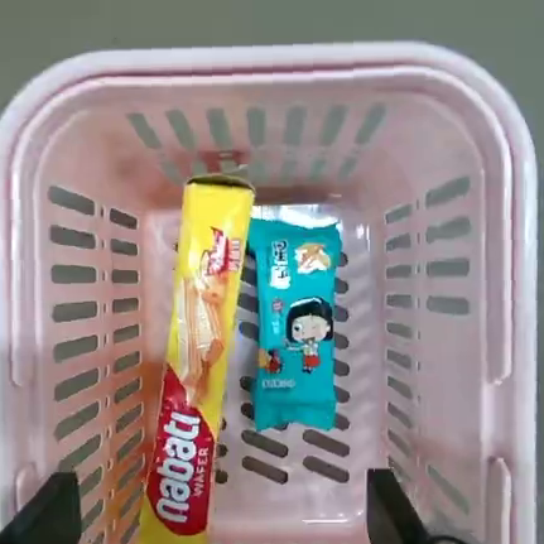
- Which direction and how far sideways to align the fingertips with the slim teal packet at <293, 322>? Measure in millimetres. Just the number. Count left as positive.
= -31
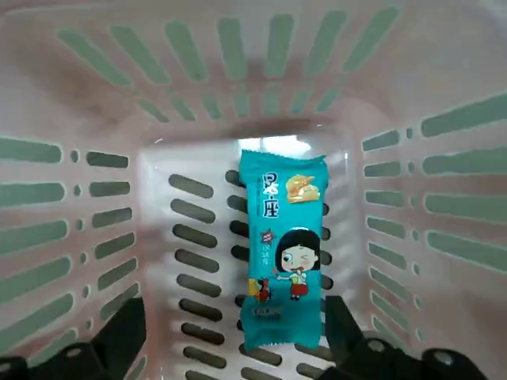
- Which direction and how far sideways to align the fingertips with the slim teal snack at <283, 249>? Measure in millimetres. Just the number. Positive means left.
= -26
